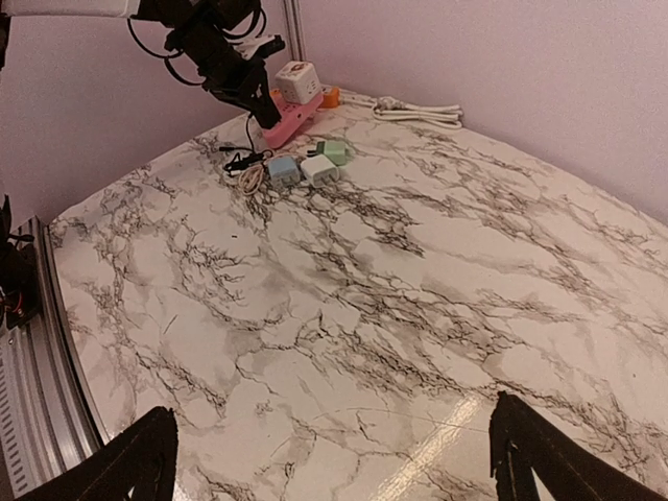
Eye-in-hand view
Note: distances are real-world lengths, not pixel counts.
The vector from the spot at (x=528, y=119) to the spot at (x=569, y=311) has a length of 355 mm.
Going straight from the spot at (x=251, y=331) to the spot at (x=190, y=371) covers 74 mm.
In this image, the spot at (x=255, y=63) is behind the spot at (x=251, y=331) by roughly 127 mm.
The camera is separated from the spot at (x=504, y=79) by 510 mm.
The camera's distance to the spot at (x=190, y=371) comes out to 326 mm.
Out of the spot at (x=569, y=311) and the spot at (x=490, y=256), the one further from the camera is the spot at (x=490, y=256).
